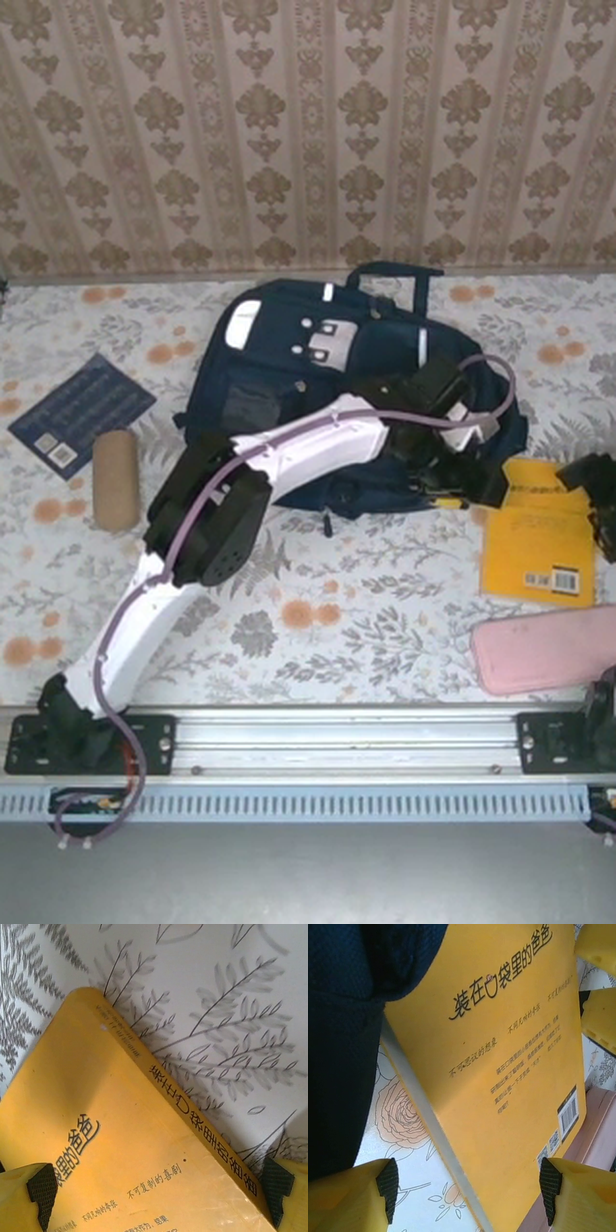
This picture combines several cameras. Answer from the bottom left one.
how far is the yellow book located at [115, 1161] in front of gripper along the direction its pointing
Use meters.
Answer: 0.009 m.
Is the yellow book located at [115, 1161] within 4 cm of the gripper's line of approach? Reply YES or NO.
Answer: YES.
